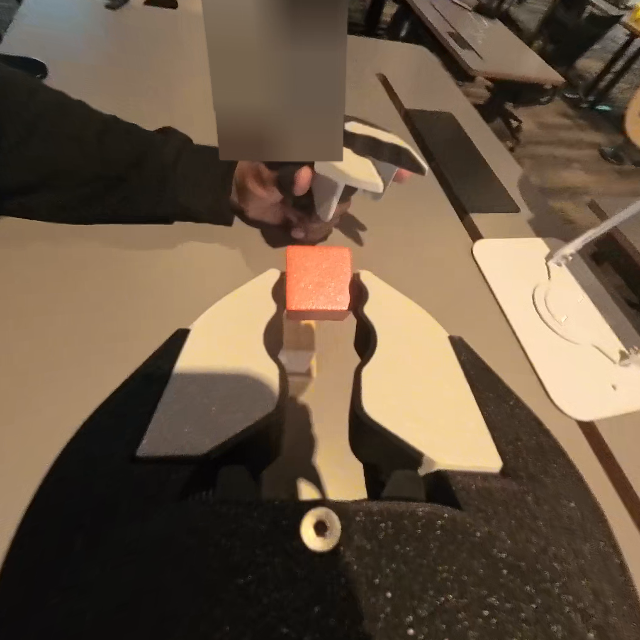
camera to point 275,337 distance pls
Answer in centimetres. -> That's 10.4 centimetres.
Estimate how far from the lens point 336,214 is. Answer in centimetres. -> Depth: 31.8 centimetres.
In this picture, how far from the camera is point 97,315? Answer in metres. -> Approximately 0.286 metres.
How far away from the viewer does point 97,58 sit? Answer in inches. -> About 18.0 inches from the camera.
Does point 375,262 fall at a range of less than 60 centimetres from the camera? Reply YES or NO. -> YES
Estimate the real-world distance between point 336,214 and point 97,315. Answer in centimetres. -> ~23.1 centimetres
